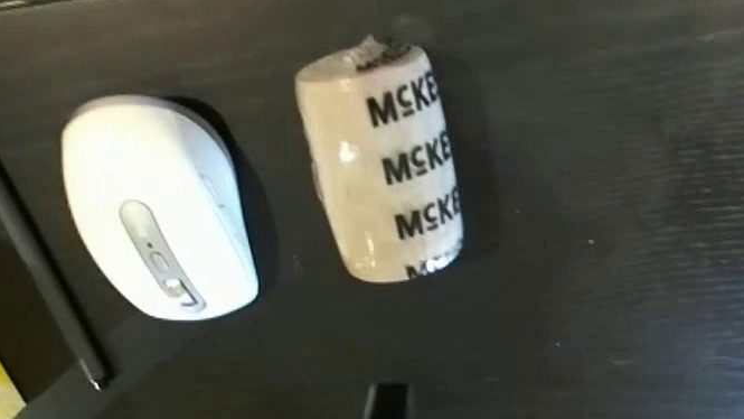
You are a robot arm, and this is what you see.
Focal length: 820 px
Which way would a fan aimed from the white mouse at the round package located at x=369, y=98 push the air, left or right as seen by the camera?
Right.
If the image is rotated 180 degrees, which side of the round package does the white mouse end up on: right or left?
Right.
If objects were handed over in order from the top of the image to the bottom, which of the round package or the white mouse would be handed over first?
The round package.
